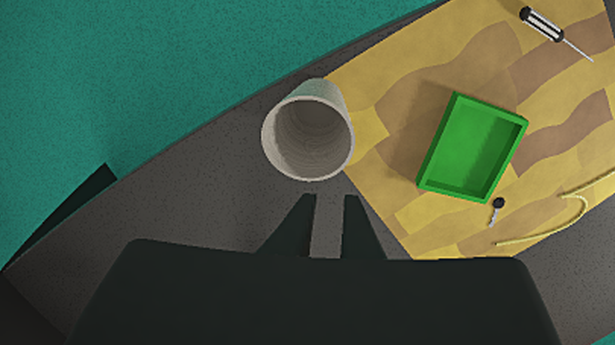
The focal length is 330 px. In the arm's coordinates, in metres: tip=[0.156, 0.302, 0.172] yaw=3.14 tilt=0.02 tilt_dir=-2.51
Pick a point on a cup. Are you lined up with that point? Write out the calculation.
Cup: pixel (310, 132)
Going straight down, the gripper lands at: (339, 106)
Gap right in the image ~ -0.032 m
Gap up in the image ~ -0.047 m
Image right, in the arm's axes = (cos(yaw), sin(yaw)) = (cos(3.14), sin(3.14)) = (-1.000, 0.002)
Image up, in the arm's axes = (-sin(yaw), cos(yaw)) = (-0.002, -1.000)
Move = gap right * image right + gap up * image up = -0.032 * (-1.000, 0.002) + (-0.047) * (-0.002, -1.000) = (0.032, 0.047) m
New position = tip + move = (0.156, 0.302) + (0.032, 0.047) = (0.188, 0.349) m
Distance to move = sqrt(0.032**2 + 0.047**2) = 0.057 m
Lined up (within 0.02 m)? 0.057 >= 0.02, so no
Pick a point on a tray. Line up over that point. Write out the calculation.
Tray: pixel (471, 149)
Going straight down, the gripper lands at: (339, 106)
Gap right in the image ~ 0.154 m
Gap up in the image ~ -0.073 m
Image right, in the arm's axes = (cos(yaw), sin(yaw)) = (cos(3.14), sin(3.14)) = (-1.000, 0.002)
Image up, in the arm's axes = (-sin(yaw), cos(yaw)) = (-0.002, -1.000)
Move = gap right * image right + gap up * image up = 0.154 * (-1.000, 0.002) + (-0.073) * (-0.002, -1.000) = (-0.154, 0.073) m
New position = tip + move = (0.156, 0.302) + (-0.154, 0.073) = (0.002, 0.375) m
Distance to move = sqrt((-0.154)**2 + 0.073**2) = 0.170 m
Lined up before moving (within 0.02 m)? 0.170 >= 0.02, so no
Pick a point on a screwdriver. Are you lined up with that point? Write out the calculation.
Screwdriver: pixel (545, 28)
Going straight down, the gripper lands at: (339, 106)
Gap right in the image ~ 0.215 m
Gap up in the image ~ 0.081 m
Image right, in the arm's axes = (cos(yaw), sin(yaw)) = (cos(3.14), sin(3.14)) = (-1.000, 0.002)
Image up, in the arm's axes = (-sin(yaw), cos(yaw)) = (-0.002, -1.000)
Move = gap right * image right + gap up * image up = 0.215 * (-1.000, 0.002) + 0.081 * (-0.002, -1.000) = (-0.215, -0.081) m
New position = tip + move = (0.156, 0.302) + (-0.215, -0.081) = (-0.059, 0.221) m
Distance to move = sqrt((-0.215)**2 + (-0.081)**2) = 0.230 m
Lined up (within 0.02 m)? 0.230 >= 0.02, so no
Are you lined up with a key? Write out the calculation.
Key: pixel (497, 207)
Going straight down, the gripper lands at: (339, 106)
Gap right in the image ~ 0.212 m
Gap up in the image ~ -0.160 m
Image right, in the arm's axes = (cos(yaw), sin(yaw)) = (cos(3.14), sin(3.14)) = (-1.000, 0.002)
Image up, in the arm's axes = (-sin(yaw), cos(yaw)) = (-0.002, -1.000)
Move = gap right * image right + gap up * image up = 0.212 * (-1.000, 0.002) + (-0.160) * (-0.002, -1.000) = (-0.212, 0.160) m
New position = tip + move = (0.156, 0.302) + (-0.212, 0.160) = (-0.056, 0.462) m
Distance to move = sqrt((-0.212)**2 + 0.160**2) = 0.266 m
Lined up (within 0.02 m)? 0.266 >= 0.02, so no
